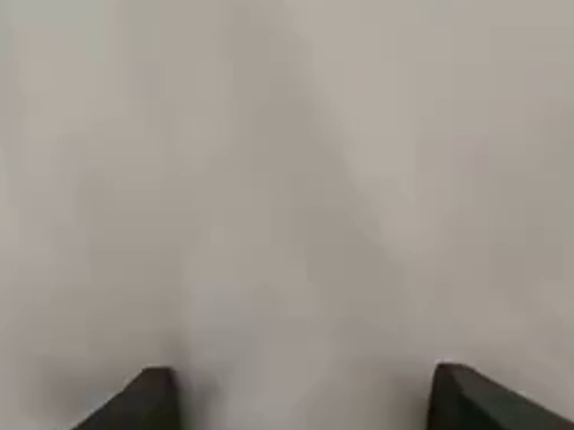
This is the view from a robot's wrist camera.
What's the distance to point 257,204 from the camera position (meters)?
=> Around 0.122 meters
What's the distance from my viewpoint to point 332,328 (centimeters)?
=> Around 11.8 centimeters
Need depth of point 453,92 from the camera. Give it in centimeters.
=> Around 12.7 centimeters
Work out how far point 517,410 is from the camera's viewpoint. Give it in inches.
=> Around 3.5 inches
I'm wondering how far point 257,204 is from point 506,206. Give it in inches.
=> Around 1.6 inches
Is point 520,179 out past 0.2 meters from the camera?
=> No
